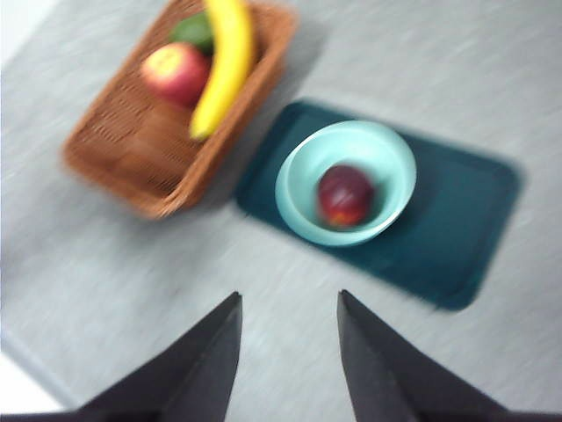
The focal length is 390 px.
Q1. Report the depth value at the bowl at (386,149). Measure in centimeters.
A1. 38 centimeters.

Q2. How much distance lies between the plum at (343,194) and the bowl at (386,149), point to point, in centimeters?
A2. 7 centimeters.

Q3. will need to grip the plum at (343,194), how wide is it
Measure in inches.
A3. 2 inches.

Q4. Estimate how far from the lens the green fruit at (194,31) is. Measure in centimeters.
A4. 50 centimeters.

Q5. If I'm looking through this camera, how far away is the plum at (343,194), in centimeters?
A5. 36 centimeters.

